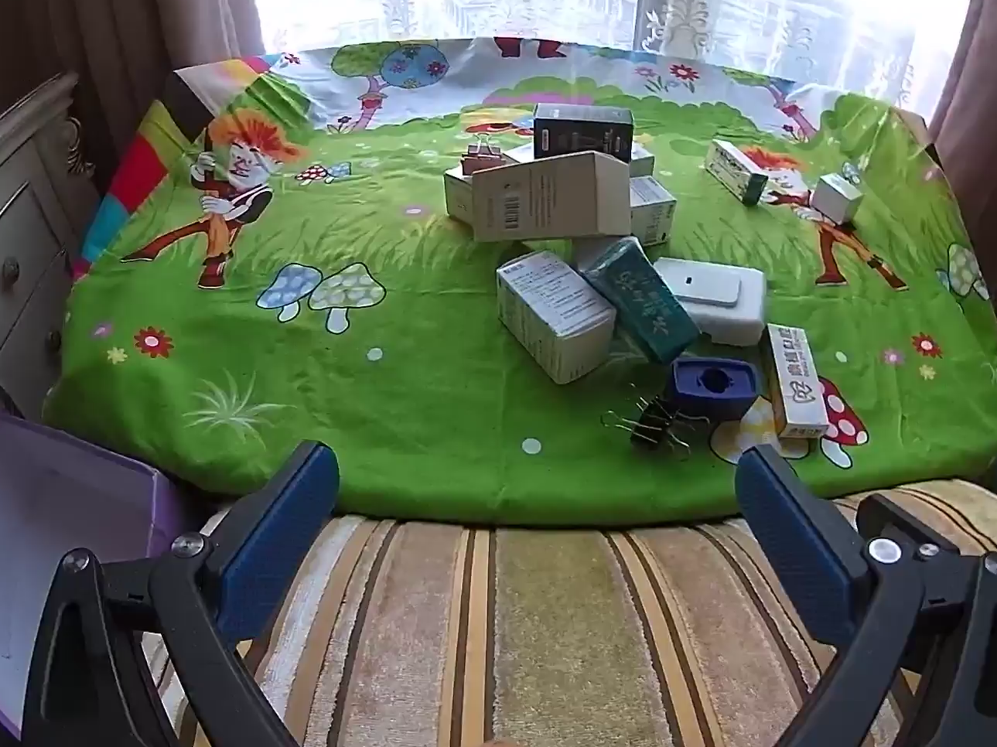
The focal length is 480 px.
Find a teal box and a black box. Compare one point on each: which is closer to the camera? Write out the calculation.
Teal box: pixel (642, 298), depth: about 25.9 cm
Black box: pixel (584, 132), depth: about 37.7 cm
Compare the depths: 25.9 < 37.7
Answer: teal box
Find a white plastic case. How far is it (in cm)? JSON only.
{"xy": [723, 295], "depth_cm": 29.5}
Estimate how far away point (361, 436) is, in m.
0.24
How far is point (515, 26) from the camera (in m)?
0.64
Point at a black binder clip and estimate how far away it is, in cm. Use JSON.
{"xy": [653, 426], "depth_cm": 24.6}
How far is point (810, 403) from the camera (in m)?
0.25
